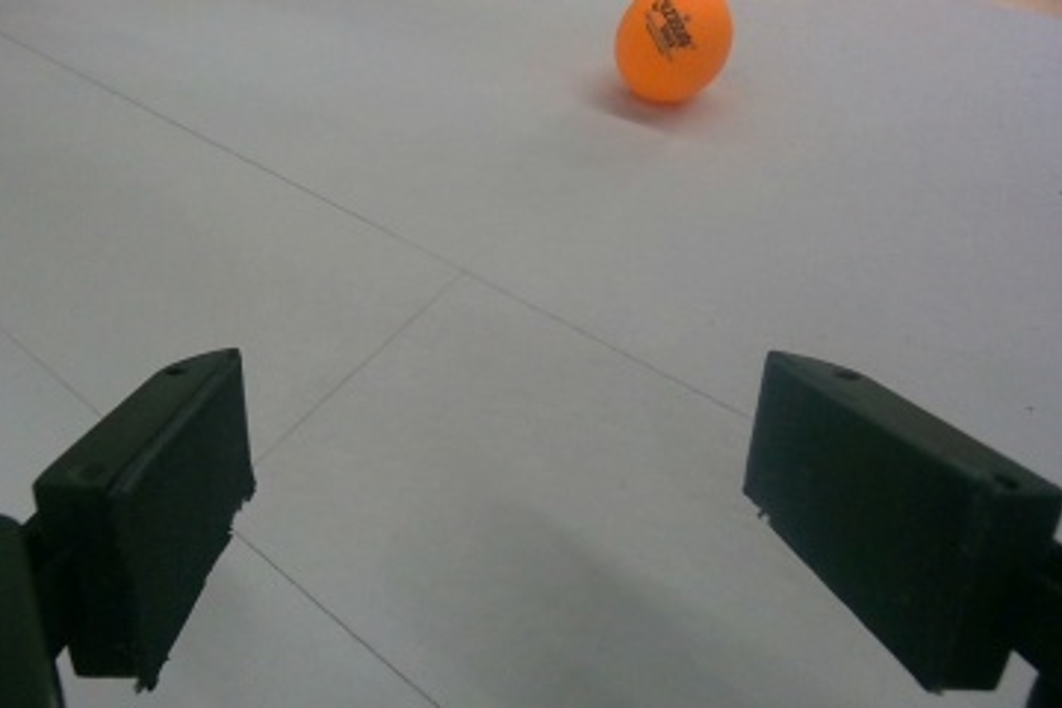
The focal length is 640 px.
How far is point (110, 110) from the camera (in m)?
0.236
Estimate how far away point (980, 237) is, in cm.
19.6
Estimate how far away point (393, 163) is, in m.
0.216
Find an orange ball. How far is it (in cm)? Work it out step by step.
Pixel: (677, 33)
Edges: (618, 51), (727, 51)
Apparent span = 727 − 618 = 109 px
True span ≈ 3.6 cm
Depth = focal length × true span / apparent span = 640 × 3.6 / 109 = 21.1 cm
